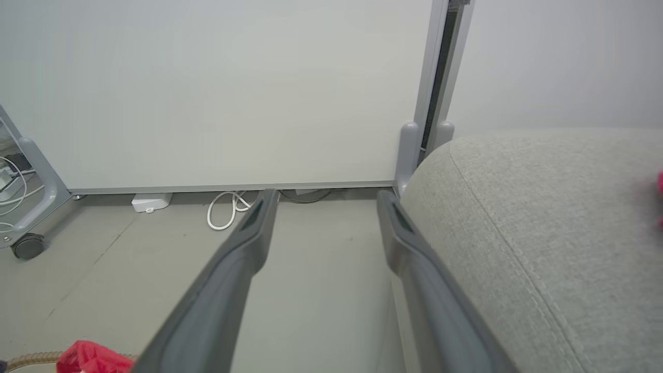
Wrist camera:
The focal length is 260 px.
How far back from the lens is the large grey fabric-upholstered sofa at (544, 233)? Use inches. 6.5 inches
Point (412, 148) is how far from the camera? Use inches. 24.0 inches
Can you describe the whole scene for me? A gripper with two grey fingers points across a pale greyish floor toward a large white board in a metal frame, with another white panel beside it. Grey upholstered furniture fills the right side, and white cables and a dark caster wheel can be seen on the left. Something bright pinkish-red peeks in at the bottom left, with a bit more pink at the right edge.
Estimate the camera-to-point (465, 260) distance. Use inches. 7.6 inches
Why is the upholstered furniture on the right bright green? It isn't green; its fabric is light grey.
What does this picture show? It shows two grey gripper fingers reaching over a pale floor, with white boards standing behind and a grey upholstered piece of furniture on the right.
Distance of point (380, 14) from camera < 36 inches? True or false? true
